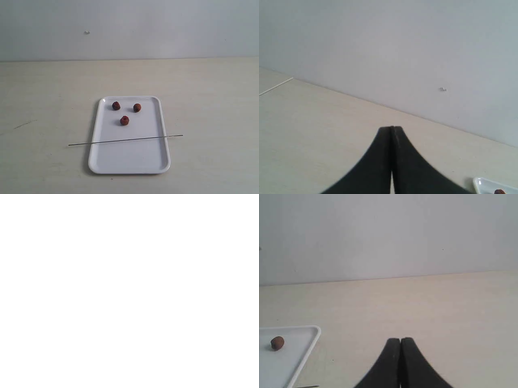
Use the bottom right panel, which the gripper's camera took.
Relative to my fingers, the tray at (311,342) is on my left.
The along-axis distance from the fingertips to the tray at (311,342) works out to 28.6 centimeters.
